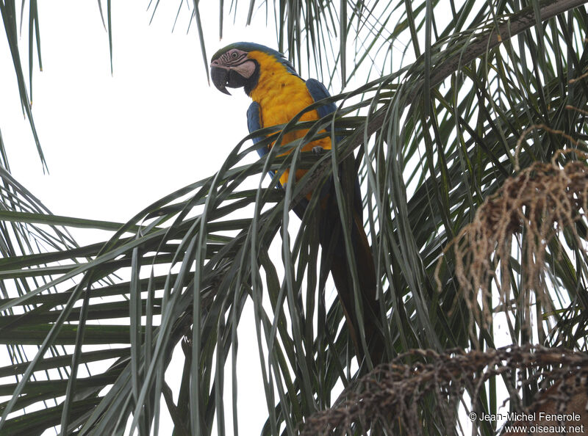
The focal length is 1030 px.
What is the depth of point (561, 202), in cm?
118.4
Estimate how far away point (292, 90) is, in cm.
240.0
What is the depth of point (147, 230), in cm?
148.4
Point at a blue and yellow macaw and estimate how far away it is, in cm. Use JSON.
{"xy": [276, 111], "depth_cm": 237.6}
